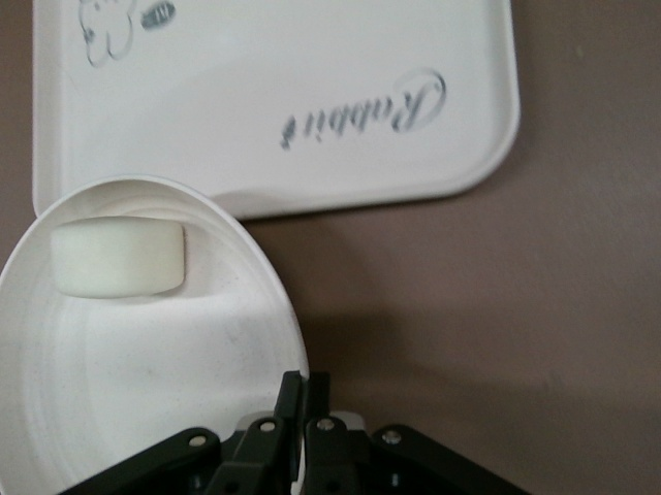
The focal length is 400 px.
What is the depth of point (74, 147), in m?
0.27
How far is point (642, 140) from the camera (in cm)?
15.8
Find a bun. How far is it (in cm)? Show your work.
Location: (117, 259)
Endpoints: (51, 257), (184, 257)
Size in the image = 184 - 51 = 133 px
Actual size ≈ 5.9 cm
Distance = focal length · actual size / size in the image = 400 · 5.9 / 133 = 17.7 cm
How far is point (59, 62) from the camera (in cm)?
27.4
